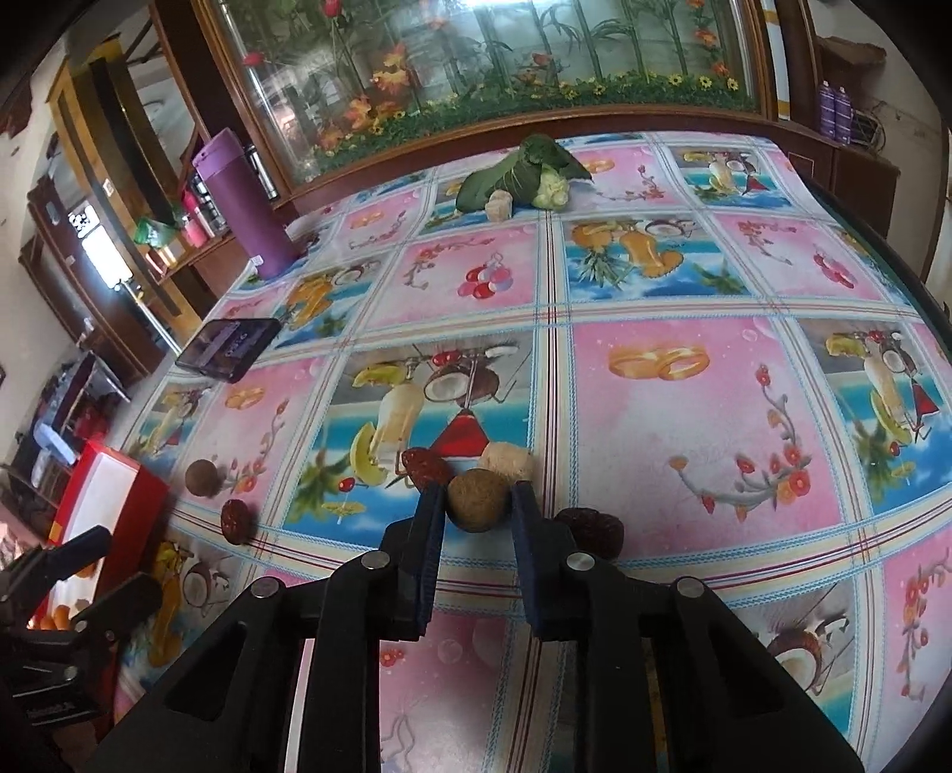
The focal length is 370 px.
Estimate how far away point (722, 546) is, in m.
0.104
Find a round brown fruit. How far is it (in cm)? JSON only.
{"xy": [479, 498], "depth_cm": 11.7}
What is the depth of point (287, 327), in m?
0.304
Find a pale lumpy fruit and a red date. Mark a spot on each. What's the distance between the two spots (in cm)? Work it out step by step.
Pale lumpy fruit: at (507, 461), depth ≈ 13.8 cm
Red date: at (426, 468), depth ≈ 15.0 cm
Difference in the image plane ≈ 3.3 cm
Depth difference = 15.0 − 13.8 = 1.2 cm
Distance = √(difference in the image plane² + depth difference²) = √(3.3² + 1.2²) = 3.5 cm
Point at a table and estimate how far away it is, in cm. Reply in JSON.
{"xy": [685, 417], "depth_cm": 14.3}
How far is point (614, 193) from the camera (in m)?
0.307
